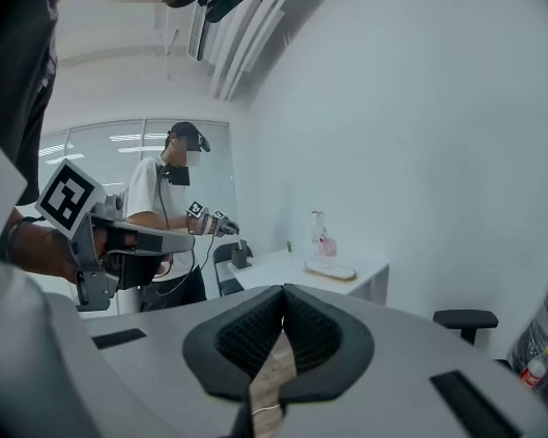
Weighing the spot at <288, 158> against the spot at <253, 224> for camera distance, the nearer is the spot at <288, 158>.
A straight line from the spot at <202, 196> to the spot at <397, 88> would be 1.97 m long.
From the lens, the spot at <256, 203> is about 1.98 m away.
Relative to the camera, the spot at <320, 156> sits at a depth of 0.96 m.
Relative to the camera, the spot at <204, 125> sits at a depth of 1.79 m.
The depth of the spot at <202, 196> is 1.78 m.
The direct distance between the spot at <204, 125> and the spot at <256, 203> works out to 1.26 m.
The spot at <288, 158> and the spot at <253, 224> sit about 0.98 m from each other.
